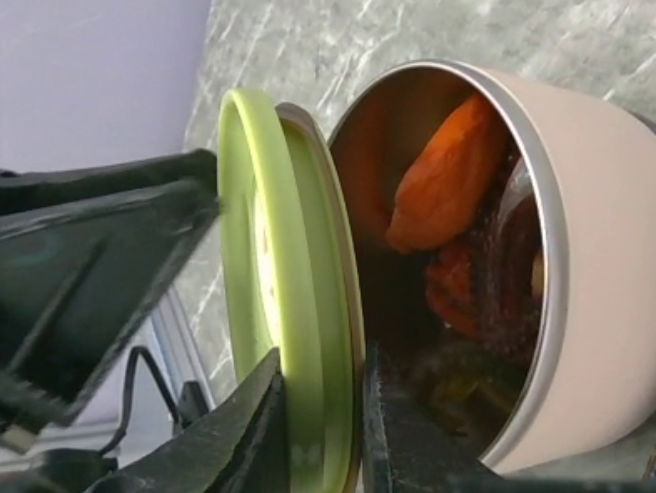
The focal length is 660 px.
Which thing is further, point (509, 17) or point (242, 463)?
point (509, 17)

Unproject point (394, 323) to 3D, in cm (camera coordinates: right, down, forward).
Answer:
(2.4, 2.8, 23.7)

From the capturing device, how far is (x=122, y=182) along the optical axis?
8.56 inches

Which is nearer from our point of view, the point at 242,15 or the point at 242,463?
the point at 242,463

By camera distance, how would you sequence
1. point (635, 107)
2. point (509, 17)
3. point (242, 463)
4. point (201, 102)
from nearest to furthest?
1. point (242, 463)
2. point (635, 107)
3. point (509, 17)
4. point (201, 102)

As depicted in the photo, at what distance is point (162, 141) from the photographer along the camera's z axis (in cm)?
60.7

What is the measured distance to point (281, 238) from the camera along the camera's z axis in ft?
0.402

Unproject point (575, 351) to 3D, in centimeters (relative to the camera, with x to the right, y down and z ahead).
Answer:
(5.2, 2.2, 13.4)

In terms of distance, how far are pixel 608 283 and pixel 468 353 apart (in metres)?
0.087

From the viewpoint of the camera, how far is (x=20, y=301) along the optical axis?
19.9cm

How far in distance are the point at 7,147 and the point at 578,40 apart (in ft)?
1.626

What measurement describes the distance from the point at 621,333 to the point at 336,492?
72 mm

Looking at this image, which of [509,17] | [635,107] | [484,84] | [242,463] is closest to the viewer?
[242,463]

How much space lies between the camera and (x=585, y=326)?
5.29 inches

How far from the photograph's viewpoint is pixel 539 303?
0.155 meters

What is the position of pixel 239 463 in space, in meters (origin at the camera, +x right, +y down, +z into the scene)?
(-0.011, 0.027, 0.082)

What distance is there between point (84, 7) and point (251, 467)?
0.518 meters

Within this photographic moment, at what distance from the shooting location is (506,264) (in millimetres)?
170

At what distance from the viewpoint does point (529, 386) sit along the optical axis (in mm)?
134

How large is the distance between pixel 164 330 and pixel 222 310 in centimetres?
15.3

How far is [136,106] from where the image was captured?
57.9 centimetres

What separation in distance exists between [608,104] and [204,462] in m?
0.151

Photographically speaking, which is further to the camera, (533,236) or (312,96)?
(312,96)
